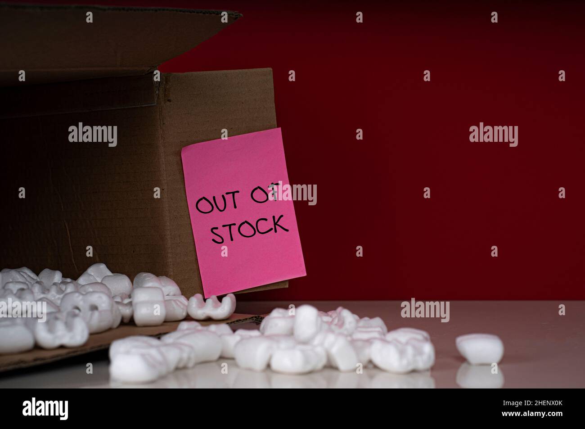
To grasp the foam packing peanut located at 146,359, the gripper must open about 19 mm.
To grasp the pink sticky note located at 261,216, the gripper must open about 55 mm.
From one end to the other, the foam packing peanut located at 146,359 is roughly 33 mm.
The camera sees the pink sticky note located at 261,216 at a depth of 549 mm.
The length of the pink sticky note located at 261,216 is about 81 mm.
